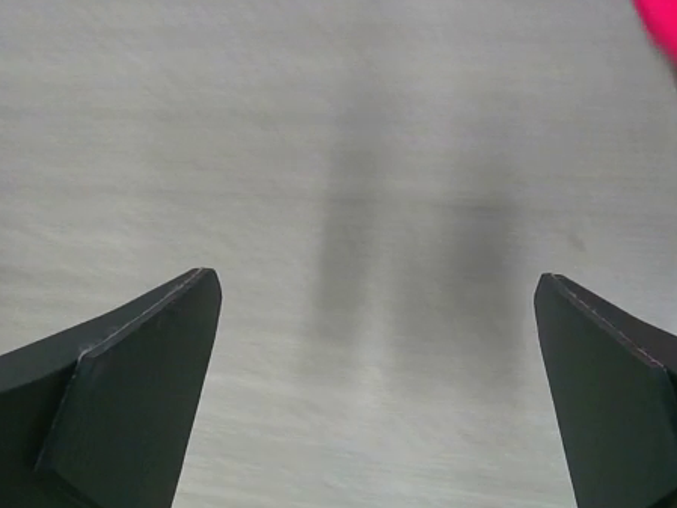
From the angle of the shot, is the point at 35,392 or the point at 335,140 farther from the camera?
the point at 335,140

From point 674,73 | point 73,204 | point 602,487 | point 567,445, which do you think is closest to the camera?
point 602,487

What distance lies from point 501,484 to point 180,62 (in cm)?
21.5

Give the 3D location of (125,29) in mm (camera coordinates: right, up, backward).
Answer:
(-93, 98, -259)

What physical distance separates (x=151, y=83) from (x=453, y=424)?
0.619 feet

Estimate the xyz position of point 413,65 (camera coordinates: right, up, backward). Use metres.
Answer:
(0.030, 0.075, -0.229)

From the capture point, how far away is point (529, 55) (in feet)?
0.714

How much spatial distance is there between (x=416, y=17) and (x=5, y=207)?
0.657ft

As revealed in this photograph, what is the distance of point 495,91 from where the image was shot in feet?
0.726

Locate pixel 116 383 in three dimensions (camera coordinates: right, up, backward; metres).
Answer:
(-0.036, -0.021, -0.100)

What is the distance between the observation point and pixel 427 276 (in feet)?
0.751

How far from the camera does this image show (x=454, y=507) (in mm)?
227

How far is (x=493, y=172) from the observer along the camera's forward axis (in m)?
0.222

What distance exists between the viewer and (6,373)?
87 mm

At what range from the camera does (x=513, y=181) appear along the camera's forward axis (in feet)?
0.722

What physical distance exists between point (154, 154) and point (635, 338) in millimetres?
213

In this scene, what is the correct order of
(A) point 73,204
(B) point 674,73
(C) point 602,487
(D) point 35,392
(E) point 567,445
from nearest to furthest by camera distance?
(D) point 35,392 → (C) point 602,487 → (E) point 567,445 → (B) point 674,73 → (A) point 73,204

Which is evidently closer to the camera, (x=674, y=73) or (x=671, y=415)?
(x=671, y=415)

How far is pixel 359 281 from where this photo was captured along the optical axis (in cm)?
23.5

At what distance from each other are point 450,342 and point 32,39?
0.228 meters

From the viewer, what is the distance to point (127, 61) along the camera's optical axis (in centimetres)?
25.9

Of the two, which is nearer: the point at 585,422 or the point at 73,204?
the point at 585,422

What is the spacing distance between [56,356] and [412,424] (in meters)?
0.163
